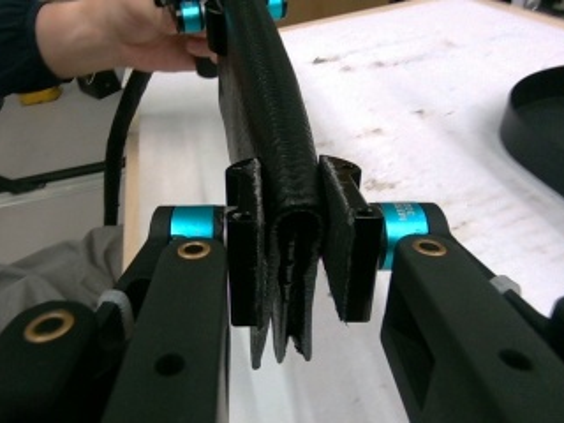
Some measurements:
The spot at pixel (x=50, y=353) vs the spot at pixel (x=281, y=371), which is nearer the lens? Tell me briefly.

the spot at pixel (x=50, y=353)

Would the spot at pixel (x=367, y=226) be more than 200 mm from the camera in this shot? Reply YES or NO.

NO

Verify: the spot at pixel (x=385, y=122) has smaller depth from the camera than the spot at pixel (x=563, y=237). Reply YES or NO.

NO

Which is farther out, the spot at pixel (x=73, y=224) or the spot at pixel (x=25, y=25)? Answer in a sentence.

The spot at pixel (x=73, y=224) is deeper.

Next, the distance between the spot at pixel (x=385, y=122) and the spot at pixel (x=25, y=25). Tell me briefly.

Roughly 335 mm in a straight line.

